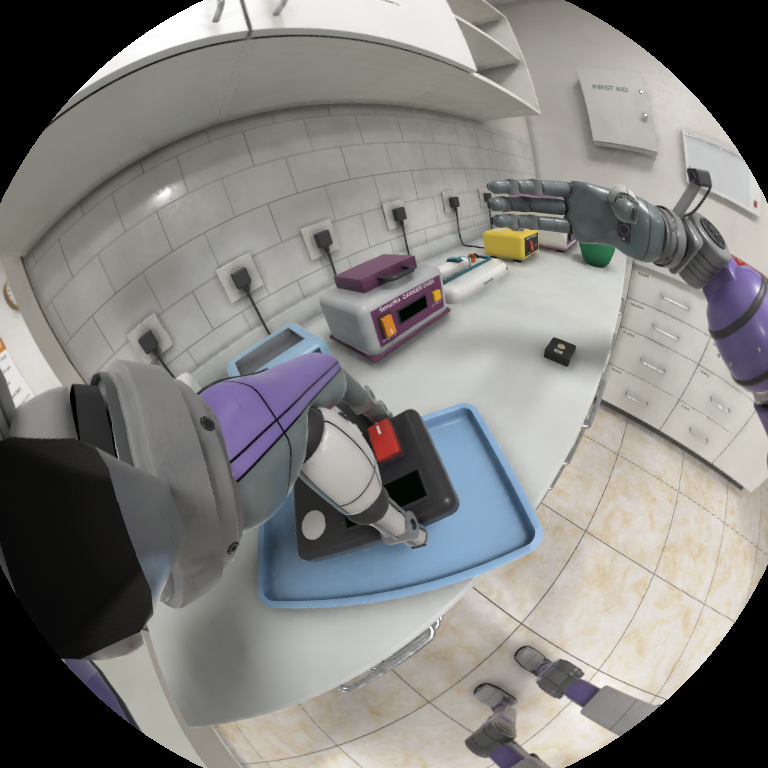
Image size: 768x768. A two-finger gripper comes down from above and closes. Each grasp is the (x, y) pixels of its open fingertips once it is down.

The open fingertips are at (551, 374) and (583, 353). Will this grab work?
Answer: No

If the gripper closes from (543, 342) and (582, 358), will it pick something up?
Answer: Yes

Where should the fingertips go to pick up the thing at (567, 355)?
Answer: [[536, 361], [577, 347]]

